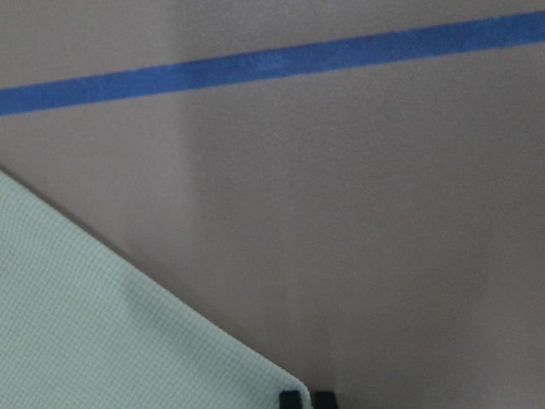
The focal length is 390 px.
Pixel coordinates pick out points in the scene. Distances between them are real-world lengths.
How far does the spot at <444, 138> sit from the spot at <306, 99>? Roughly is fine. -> 2 in
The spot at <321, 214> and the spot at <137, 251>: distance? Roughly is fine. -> 3 in
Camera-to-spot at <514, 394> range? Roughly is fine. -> 6 in
